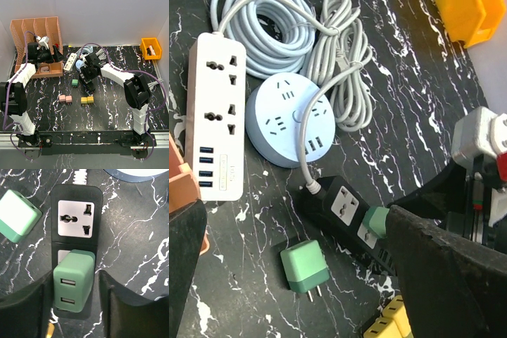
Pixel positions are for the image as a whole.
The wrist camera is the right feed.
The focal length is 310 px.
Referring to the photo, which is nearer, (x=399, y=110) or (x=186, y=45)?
(x=186, y=45)

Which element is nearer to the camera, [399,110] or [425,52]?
[399,110]

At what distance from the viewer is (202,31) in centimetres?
32.0

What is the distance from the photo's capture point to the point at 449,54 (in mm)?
673

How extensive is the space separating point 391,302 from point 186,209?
1.193 ft

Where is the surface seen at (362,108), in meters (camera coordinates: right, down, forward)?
(0.031, -0.079, 0.410)

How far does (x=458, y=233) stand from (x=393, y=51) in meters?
0.39

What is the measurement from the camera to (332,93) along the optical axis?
0.42 metres

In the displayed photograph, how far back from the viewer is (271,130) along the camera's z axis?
32.0cm

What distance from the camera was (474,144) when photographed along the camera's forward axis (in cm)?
21.7

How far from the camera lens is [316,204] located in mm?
330

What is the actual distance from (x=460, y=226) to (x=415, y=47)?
443 millimetres

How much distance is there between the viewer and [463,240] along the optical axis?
10.2cm

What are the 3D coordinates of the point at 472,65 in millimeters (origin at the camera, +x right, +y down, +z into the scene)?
(300, -233, 732)

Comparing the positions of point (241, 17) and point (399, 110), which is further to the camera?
point (399, 110)

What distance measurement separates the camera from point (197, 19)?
319 mm

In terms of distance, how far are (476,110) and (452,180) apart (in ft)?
0.28
